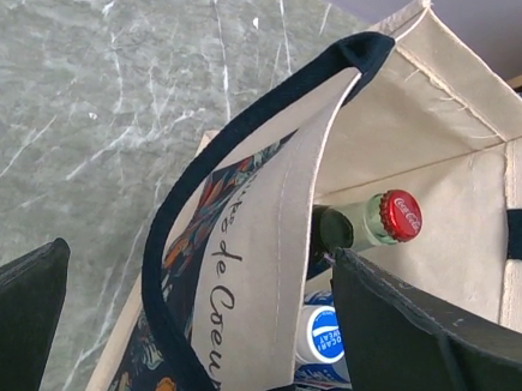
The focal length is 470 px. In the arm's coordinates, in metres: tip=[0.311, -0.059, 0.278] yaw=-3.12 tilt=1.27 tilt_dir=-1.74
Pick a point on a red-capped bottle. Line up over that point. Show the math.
Red-capped bottle: pixel (388, 220)
Spot straight below the gripper: (29, 315)
Error right in the picture ≈ 0.122 m
Error up in the picture ≈ 0.036 m
Picture right, in the arm's axes = (cos(yaw), sin(yaw)) = (cos(-3.12), sin(-3.12)) = (-1.000, -0.022)
Picture up, in the arm's axes = (-sin(yaw), cos(yaw)) = (0.022, -1.000)
Move = error right × picture right + error up × picture up = 0.122 × (-1.000, -0.022) + 0.036 × (0.022, -1.000) = (-0.121, -0.039) m
Target = tip + move = (0.311, -0.059) + (-0.121, -0.039) = (0.190, -0.098) m
Distance to move = √((-0.121)² + (-0.039)²) = 0.127 m
Lined up already (within 0.02 m)? 0.127 ≥ 0.02, so no
